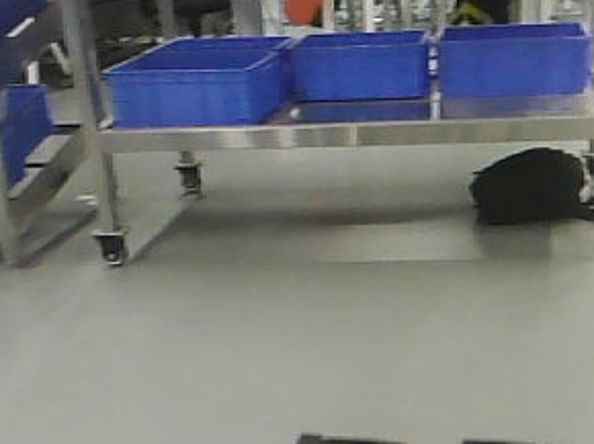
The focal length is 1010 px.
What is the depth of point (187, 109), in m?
2.707
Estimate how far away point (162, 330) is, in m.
2.396
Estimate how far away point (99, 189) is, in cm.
272.8
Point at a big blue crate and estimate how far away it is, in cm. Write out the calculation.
Position in the image: (517, 58)
Endpoints: (438, 63), (590, 58)
Size in the image = √((590 - 438)² + (63 - 58)²) = 152 px
Real size ≈ 43.0 cm
Depth = focal length · real size / size in the image = 1010 · 43.0 / 152 = 285.7 cm
